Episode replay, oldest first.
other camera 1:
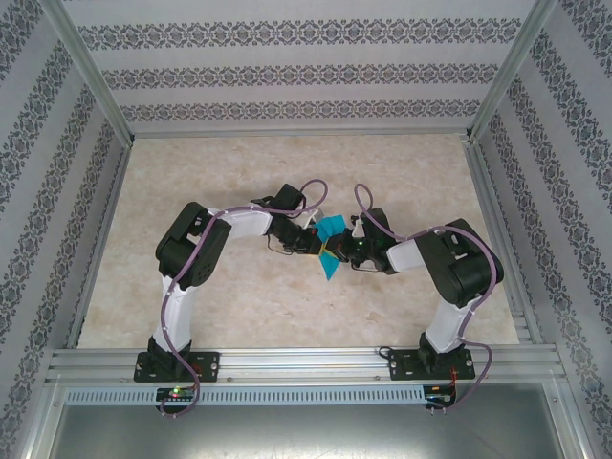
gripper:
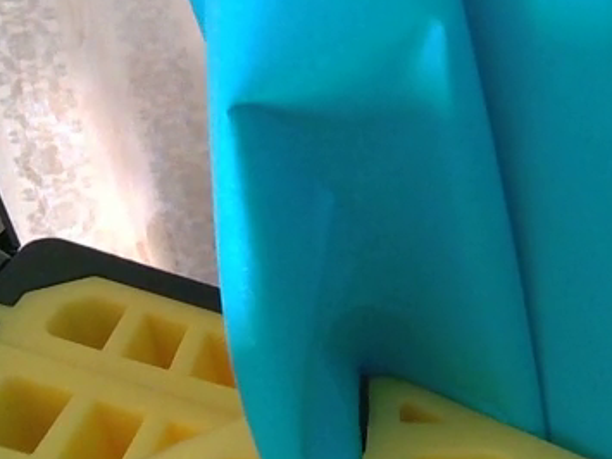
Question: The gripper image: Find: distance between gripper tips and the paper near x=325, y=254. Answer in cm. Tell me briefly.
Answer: Close to 3.5 cm.

